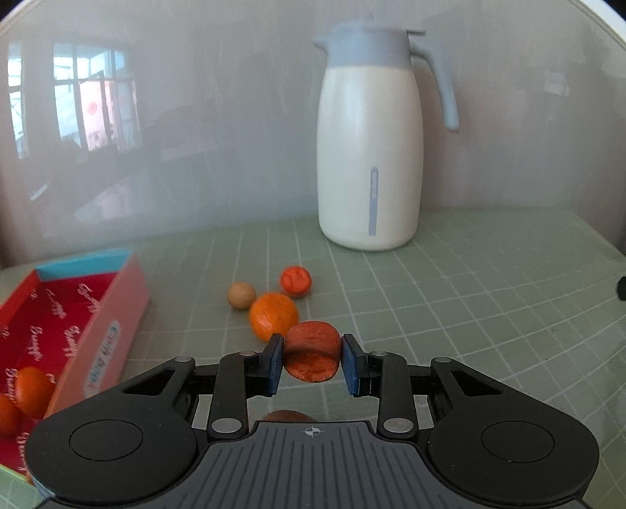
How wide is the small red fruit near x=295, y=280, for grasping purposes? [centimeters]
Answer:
Approx. 3.1 cm
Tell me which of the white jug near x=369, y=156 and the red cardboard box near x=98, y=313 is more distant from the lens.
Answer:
The white jug
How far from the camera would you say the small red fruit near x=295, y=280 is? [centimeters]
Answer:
Approx. 26.8 cm
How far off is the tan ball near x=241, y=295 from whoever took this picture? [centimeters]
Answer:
Approx. 25.4 cm
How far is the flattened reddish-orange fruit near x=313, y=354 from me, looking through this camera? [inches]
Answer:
Approx. 5.1 in
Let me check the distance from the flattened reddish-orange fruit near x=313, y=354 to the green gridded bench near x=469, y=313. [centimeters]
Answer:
Approx. 18.3 cm
